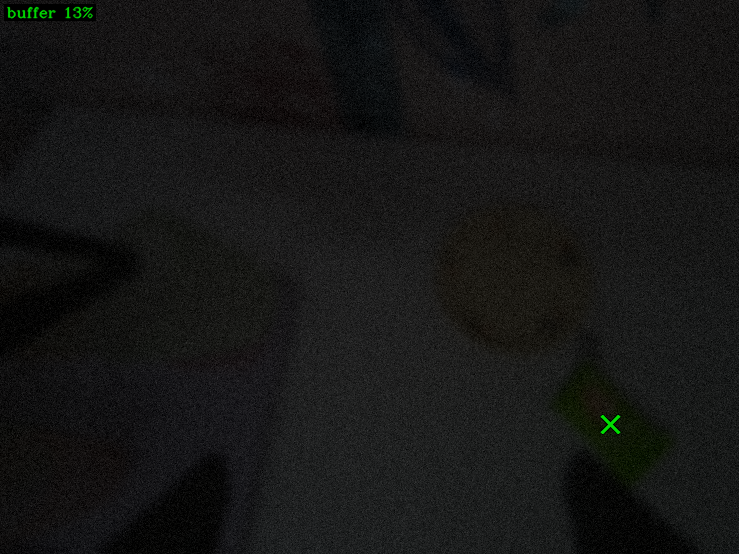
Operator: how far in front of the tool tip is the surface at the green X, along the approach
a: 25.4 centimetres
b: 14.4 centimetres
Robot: b: 14.4 centimetres
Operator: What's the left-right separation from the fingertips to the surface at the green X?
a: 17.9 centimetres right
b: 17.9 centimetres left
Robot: a: 17.9 centimetres right
